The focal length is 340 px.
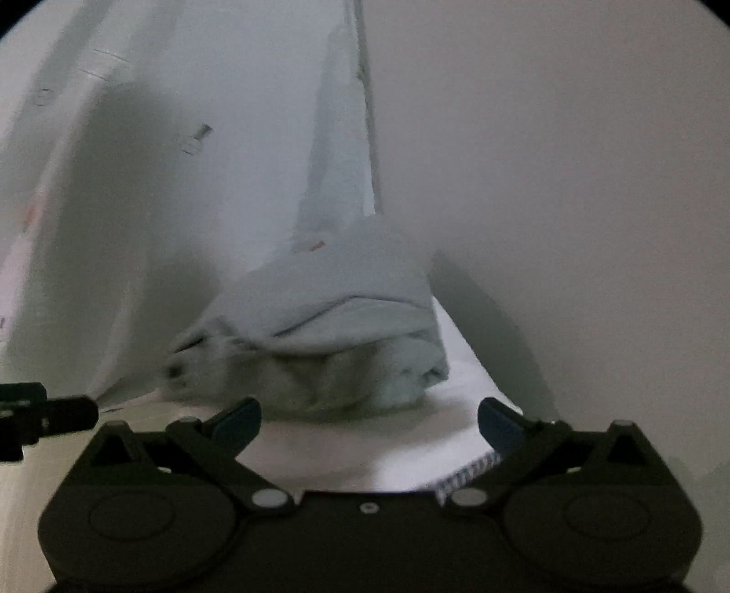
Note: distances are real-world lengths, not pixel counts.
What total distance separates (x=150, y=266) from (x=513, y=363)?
515 mm

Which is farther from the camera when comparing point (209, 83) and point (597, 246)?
point (209, 83)

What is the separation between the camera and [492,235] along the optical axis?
292 millimetres

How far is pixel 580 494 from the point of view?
0.049 m

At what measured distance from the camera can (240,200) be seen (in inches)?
18.30

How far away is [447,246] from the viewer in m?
0.367

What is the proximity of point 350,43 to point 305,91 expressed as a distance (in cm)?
11.2

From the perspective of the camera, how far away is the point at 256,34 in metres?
0.346

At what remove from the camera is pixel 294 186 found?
0.490m

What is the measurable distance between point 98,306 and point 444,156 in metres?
0.552

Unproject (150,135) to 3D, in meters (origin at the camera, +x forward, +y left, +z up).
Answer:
(0.355, 0.316, 0.256)

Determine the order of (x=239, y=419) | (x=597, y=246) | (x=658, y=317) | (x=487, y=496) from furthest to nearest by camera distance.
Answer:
(x=597, y=246) → (x=658, y=317) → (x=239, y=419) → (x=487, y=496)

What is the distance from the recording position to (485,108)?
0.241 meters

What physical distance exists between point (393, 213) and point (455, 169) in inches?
6.64

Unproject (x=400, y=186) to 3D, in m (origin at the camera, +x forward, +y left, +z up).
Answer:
(0.432, -0.038, 0.174)

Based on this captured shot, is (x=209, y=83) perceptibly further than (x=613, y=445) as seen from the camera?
Yes

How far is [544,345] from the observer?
0.871 ft

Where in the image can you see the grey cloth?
(320, 347)
